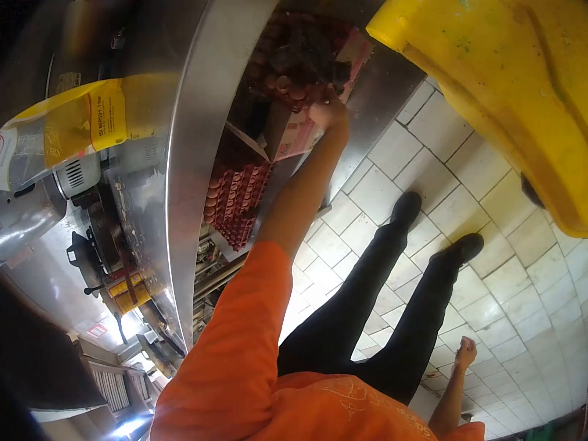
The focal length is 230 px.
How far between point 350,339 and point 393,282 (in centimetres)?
65.6

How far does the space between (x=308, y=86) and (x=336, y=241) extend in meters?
0.830

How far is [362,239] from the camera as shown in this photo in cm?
105.8

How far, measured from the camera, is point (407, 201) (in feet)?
2.738

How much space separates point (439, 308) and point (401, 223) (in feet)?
1.418

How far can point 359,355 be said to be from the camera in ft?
4.524

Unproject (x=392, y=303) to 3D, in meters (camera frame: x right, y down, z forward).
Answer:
(0.524, 0.456, 1.084)

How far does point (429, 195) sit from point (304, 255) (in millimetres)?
810

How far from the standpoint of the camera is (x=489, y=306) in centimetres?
72.9

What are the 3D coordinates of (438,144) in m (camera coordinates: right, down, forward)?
(0.530, -0.285, 0.681)

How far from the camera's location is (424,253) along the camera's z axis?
2.900ft

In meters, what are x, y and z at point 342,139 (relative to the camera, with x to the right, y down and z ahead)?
(0.082, -0.140, 0.368)

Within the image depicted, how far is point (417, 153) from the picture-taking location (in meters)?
0.748

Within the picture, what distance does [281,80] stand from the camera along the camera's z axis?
0.498 metres

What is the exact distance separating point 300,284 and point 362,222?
0.666 meters

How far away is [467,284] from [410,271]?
0.300 meters

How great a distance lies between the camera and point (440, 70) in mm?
157

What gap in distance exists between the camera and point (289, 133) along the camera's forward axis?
637mm
